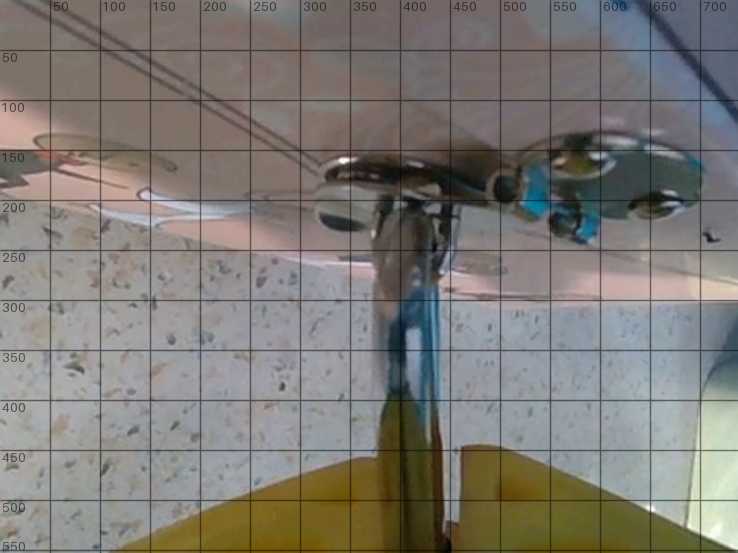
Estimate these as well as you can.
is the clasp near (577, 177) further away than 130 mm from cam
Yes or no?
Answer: No
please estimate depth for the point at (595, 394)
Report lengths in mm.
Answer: Roughly 333 mm
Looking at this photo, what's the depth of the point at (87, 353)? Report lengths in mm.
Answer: Roughly 154 mm
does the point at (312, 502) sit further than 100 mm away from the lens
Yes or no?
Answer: No
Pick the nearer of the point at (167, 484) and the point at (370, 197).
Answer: The point at (370, 197)
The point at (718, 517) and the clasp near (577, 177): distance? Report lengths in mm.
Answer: Roughly 433 mm
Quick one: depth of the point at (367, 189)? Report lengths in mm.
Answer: Roughly 71 mm
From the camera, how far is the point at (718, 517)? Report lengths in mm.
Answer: Roughly 438 mm
